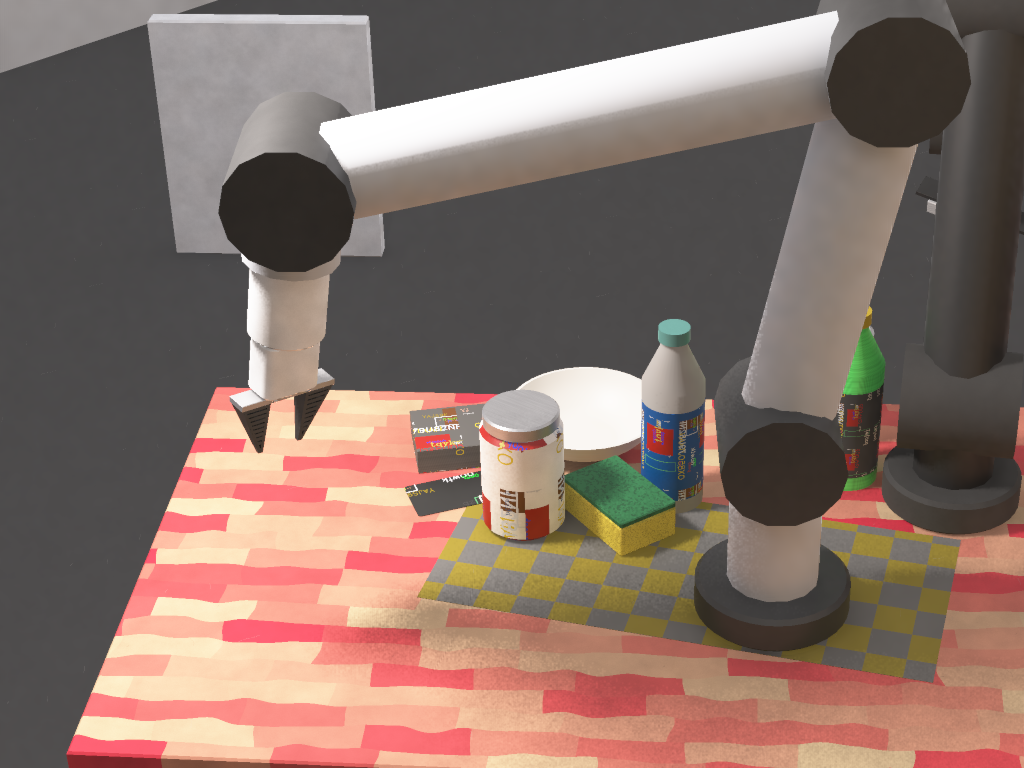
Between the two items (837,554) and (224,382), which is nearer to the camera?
(837,554)

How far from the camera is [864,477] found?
6.538ft

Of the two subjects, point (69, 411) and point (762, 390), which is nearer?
point (762, 390)

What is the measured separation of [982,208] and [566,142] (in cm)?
46.9

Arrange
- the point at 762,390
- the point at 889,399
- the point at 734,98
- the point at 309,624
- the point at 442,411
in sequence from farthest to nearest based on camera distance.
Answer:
1. the point at 889,399
2. the point at 442,411
3. the point at 309,624
4. the point at 762,390
5. the point at 734,98

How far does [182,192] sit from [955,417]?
98.82 inches

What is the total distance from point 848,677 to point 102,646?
163.1cm

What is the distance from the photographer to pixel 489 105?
5.179 ft

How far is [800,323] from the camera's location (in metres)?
1.649

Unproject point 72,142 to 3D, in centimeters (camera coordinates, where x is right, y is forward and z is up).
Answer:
(-100.7, 466.9, 55.3)

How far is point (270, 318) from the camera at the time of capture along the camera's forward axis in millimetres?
1671

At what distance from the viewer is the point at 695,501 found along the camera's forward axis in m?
1.975

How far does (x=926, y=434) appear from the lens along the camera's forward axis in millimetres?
1896

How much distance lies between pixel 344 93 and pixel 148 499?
0.969 metres

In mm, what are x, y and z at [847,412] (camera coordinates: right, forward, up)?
(321, 1950, -27)

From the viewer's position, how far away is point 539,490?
1907mm

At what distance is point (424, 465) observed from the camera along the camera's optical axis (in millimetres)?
2038
